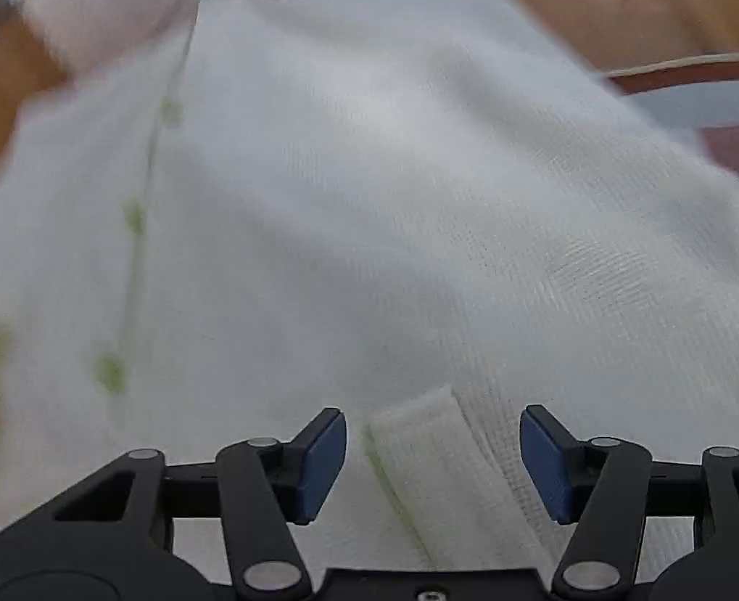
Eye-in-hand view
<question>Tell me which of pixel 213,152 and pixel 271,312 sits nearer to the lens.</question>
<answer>pixel 271,312</answer>
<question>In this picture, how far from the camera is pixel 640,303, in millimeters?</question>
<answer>175 mm</answer>
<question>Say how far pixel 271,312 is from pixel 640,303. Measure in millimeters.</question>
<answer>149 mm</answer>
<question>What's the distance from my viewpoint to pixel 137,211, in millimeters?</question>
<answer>313 mm</answer>
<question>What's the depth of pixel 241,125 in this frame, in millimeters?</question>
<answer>318 mm</answer>
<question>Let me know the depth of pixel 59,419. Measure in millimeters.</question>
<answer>252 mm</answer>
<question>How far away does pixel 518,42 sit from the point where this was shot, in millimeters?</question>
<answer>280 mm</answer>
